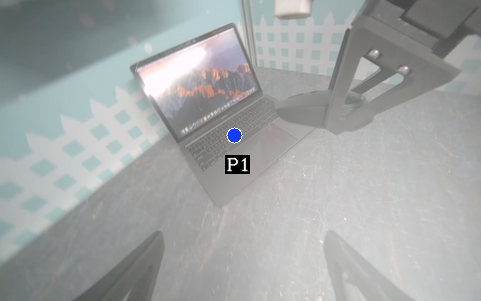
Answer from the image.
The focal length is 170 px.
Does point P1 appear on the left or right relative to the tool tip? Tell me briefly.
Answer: Pretty sure it's left.
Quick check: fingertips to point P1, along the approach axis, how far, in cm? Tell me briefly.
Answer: Around 34.0 centimetres to go.
